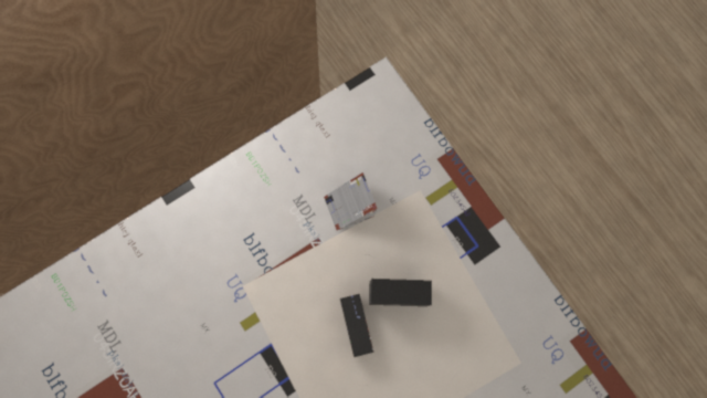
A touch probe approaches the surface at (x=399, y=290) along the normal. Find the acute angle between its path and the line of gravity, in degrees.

0

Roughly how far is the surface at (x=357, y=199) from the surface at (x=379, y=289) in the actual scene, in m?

0.123

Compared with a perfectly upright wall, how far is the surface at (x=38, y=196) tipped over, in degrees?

0

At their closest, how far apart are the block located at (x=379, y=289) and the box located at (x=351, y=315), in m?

0.010

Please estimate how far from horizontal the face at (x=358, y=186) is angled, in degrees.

48

